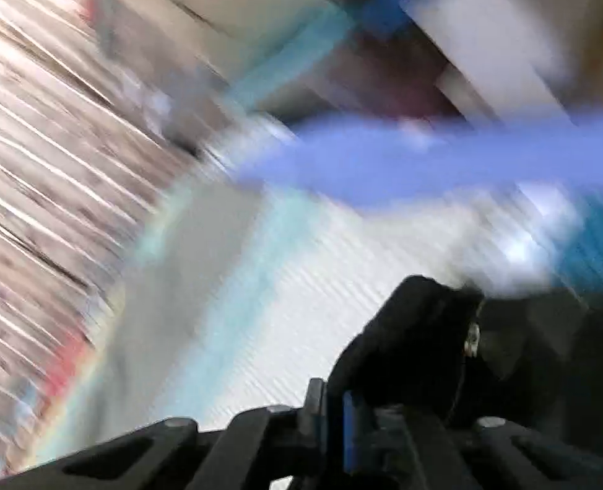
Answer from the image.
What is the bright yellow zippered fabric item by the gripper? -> The zippered fabric item by the gripper is black, not yellow, and it's unclear exactly what it is.
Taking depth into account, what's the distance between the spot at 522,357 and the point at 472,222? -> 5.3 in.
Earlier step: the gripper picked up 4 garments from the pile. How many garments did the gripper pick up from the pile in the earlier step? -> 4 garments
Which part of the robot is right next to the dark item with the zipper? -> The gripper's fingers
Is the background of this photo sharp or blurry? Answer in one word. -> Blurry
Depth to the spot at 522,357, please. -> 9.4 in.
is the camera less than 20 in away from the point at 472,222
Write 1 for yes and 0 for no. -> 1
